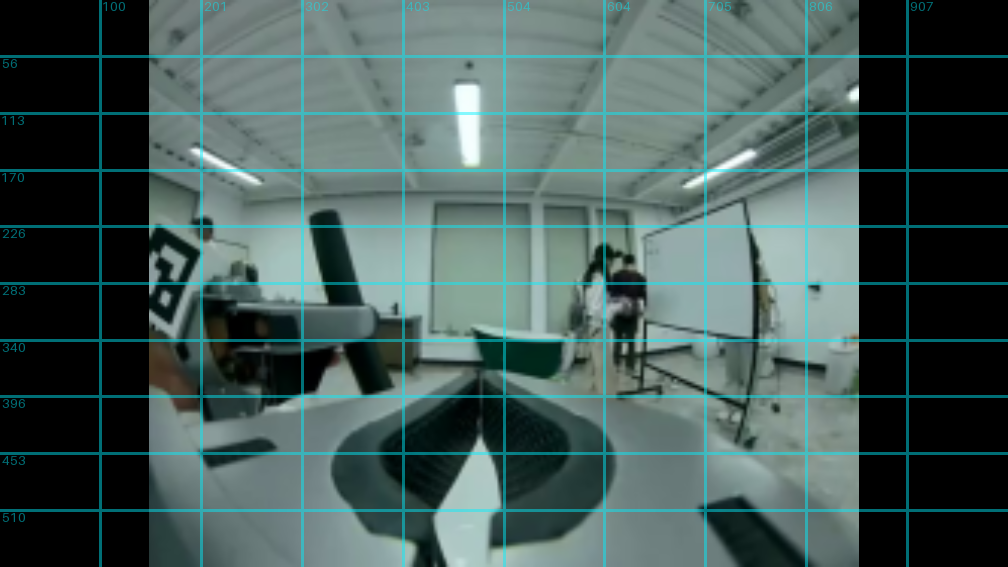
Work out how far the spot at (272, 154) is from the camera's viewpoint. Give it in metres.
2.30 m.
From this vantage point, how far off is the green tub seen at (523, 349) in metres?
3.05 m.
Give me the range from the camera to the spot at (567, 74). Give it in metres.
1.69 m.
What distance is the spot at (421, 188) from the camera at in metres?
3.58 m.
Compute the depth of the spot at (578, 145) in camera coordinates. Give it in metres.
2.81 m.
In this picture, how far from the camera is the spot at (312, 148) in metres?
2.45 m.
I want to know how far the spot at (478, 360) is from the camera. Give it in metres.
3.74 m.
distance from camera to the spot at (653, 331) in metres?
3.87 m.
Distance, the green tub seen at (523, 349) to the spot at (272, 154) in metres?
4.94 m.
